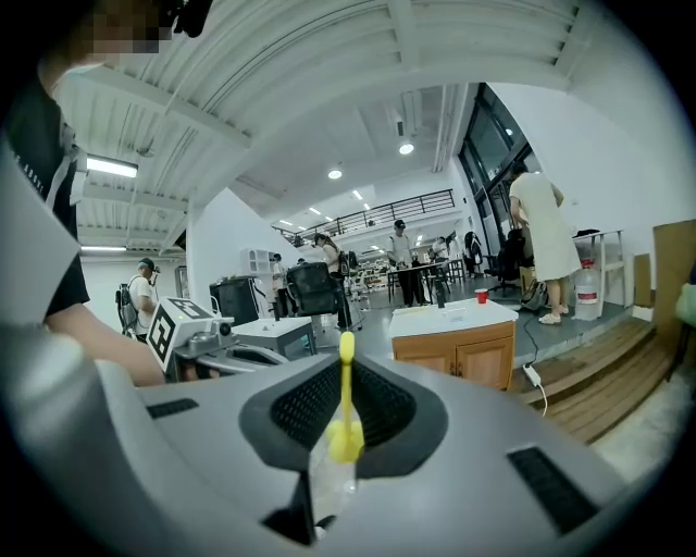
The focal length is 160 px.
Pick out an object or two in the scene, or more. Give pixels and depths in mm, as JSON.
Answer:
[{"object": "yellow brush", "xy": [346, 404], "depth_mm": 100}]

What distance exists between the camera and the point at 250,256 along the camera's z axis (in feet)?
12.36

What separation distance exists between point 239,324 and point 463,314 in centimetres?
272.2

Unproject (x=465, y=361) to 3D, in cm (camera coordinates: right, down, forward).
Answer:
(54.4, 40.5, 61.1)

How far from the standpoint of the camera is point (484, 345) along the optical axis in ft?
1.90

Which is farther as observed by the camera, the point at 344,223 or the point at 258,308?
the point at 344,223

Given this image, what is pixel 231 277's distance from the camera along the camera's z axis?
7.490ft

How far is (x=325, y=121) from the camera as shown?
393.8 centimetres

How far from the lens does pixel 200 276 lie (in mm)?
2203

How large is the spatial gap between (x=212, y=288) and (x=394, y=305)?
3547 millimetres

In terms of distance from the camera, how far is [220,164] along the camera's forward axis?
161.2 centimetres

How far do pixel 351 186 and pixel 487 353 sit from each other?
24.592 ft

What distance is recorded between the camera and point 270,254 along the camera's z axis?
4.50 m

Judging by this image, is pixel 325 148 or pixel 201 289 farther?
pixel 325 148

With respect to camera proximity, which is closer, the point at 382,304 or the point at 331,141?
the point at 382,304

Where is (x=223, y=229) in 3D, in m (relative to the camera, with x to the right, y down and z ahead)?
(-2.679, -0.971, 2.980)

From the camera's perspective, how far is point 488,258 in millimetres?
2467

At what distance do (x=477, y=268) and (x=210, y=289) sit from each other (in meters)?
7.32
